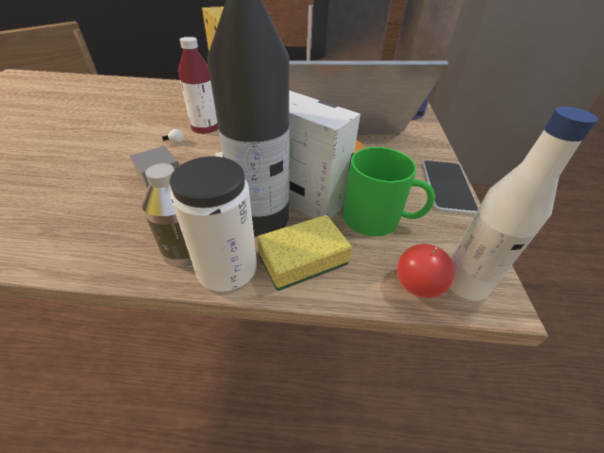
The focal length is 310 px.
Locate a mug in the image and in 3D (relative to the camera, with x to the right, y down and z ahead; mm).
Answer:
[377, 197], at (103, -39, 425)

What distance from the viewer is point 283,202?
17.63 inches

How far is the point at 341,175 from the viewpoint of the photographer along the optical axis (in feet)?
1.492

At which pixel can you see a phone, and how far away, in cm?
(449,188), 55.7 cm

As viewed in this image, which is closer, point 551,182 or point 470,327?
point 551,182

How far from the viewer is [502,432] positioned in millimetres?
1055

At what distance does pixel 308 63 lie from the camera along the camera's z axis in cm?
50.1

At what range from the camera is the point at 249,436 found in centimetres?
102.4

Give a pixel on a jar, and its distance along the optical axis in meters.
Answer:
[215, 221], 0.309 meters

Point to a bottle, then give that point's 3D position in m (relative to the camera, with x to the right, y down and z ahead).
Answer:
(196, 88), at (-0.209, -0.274, 0.621)

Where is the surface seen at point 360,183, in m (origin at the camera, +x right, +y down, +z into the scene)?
(0.080, -0.058, 0.425)

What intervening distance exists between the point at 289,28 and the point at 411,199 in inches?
85.95

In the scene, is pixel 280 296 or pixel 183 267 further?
pixel 183 267

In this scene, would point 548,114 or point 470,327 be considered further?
point 548,114

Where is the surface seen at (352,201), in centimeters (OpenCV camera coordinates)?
(7.4, -3.6, 45.7)

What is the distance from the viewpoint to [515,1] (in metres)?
1.413

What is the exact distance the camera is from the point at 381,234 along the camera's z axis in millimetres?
474

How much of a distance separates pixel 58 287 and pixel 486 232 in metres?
0.511

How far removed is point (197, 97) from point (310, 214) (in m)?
0.358

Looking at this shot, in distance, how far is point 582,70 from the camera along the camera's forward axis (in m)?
1.578

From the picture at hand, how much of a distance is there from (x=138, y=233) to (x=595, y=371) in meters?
1.668
